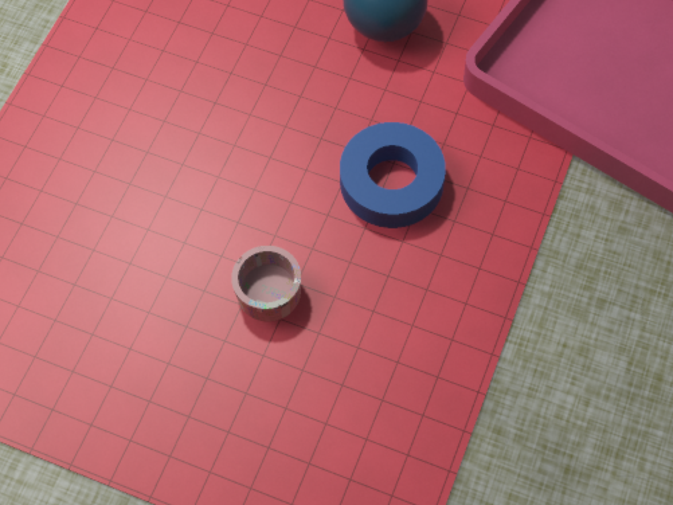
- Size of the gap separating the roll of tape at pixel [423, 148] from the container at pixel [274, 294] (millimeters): 54
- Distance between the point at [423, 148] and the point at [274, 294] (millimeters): 133
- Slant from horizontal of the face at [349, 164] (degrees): 0
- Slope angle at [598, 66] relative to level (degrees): 0
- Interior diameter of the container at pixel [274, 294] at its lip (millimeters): 34
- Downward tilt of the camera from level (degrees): 64
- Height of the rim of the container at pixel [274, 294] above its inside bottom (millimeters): 17
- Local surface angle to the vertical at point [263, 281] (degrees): 90
